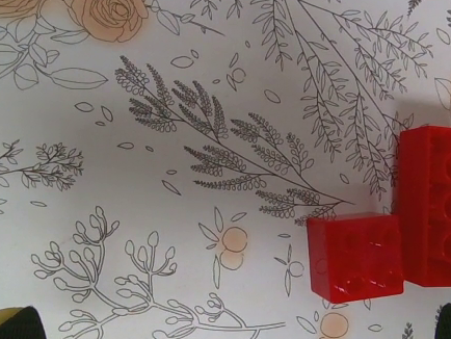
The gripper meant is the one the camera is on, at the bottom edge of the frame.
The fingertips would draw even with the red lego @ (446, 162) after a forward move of 8.0cm.
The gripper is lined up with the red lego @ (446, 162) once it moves 8.5cm right and 0.6cm up.
